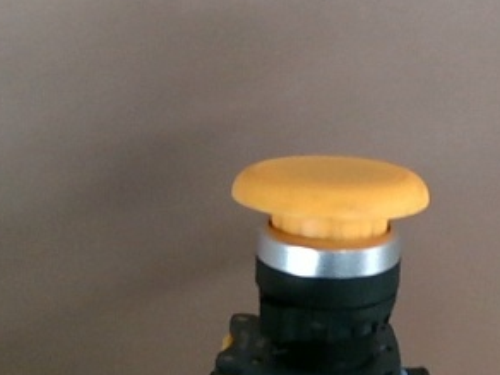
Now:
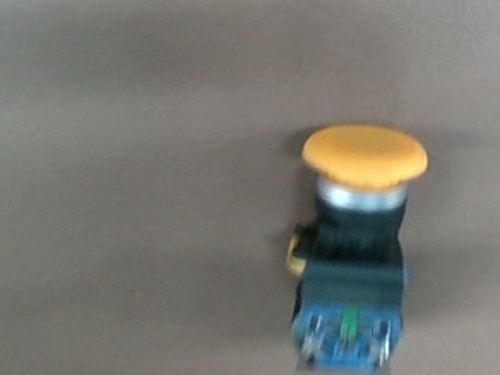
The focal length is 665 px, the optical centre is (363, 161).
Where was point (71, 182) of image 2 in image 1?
[419, 68]
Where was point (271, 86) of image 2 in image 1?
out of view
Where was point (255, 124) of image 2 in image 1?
out of view
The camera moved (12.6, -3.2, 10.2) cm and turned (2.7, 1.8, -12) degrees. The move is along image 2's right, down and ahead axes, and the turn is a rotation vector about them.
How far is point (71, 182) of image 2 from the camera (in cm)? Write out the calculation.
Match in image 1: (419, 68)
Lens distortion: small
Without the rotation = (419, 68) rotated by (-2.7, -1.8, 12) degrees = (413, 111)
Parallax in x = 413 - 71 = 342 px
Pixels from centre = 413 - 363 = 50 px
Depth = (focal length * move right - pixels from centre * move ahead) / parallax = (665 * 12.6 - 50 * 10.2) / 342 = (8379 - 510) / 342 = 7869 / 342 = 23.0 cm
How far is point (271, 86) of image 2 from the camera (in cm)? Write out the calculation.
Match in image 1: out of view, so can't triangulate
Estimated depth ~ 22.3 cm
